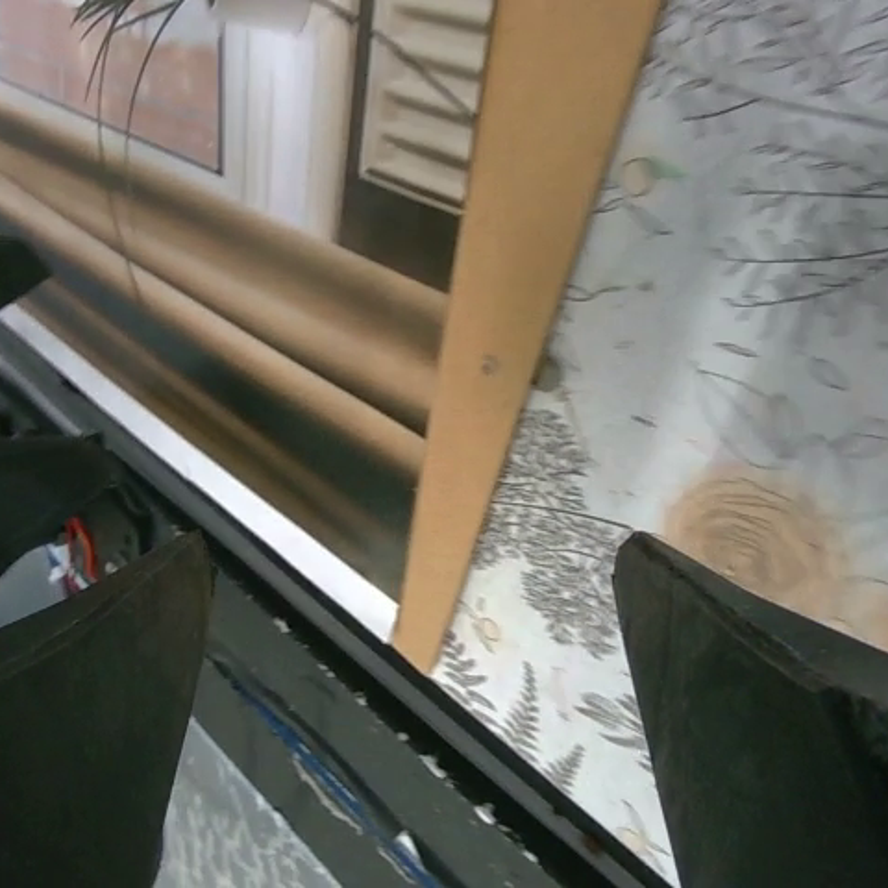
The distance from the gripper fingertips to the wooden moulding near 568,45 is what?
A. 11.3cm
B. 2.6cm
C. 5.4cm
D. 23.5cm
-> A
